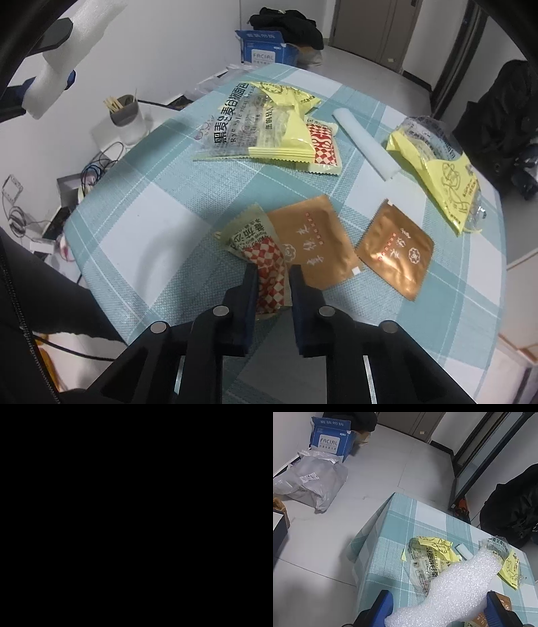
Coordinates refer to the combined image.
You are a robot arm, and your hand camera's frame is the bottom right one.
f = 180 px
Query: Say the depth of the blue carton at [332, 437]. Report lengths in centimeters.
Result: 101.9 cm
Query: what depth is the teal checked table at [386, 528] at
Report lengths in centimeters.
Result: 31.2 cm
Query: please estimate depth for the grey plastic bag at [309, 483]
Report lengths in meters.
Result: 0.732 m
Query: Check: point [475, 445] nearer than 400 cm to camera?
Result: yes
